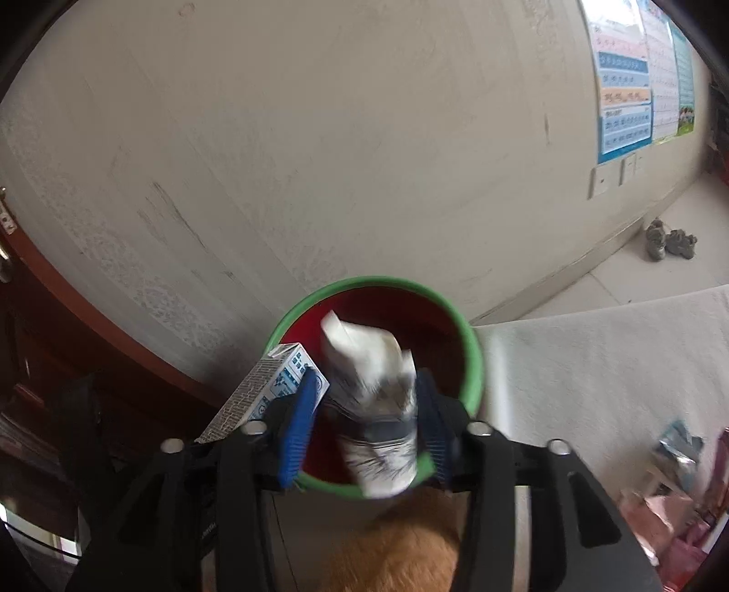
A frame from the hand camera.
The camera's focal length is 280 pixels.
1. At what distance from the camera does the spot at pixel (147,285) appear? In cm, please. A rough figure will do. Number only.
35
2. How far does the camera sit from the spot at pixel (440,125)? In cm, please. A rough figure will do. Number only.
31
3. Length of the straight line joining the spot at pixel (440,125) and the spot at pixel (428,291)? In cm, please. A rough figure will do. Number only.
24
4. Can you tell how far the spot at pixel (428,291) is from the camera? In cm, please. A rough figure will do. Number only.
29
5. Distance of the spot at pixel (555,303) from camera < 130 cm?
Yep
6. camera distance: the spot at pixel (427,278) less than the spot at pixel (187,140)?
Nope
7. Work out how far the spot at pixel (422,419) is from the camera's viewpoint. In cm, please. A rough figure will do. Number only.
10
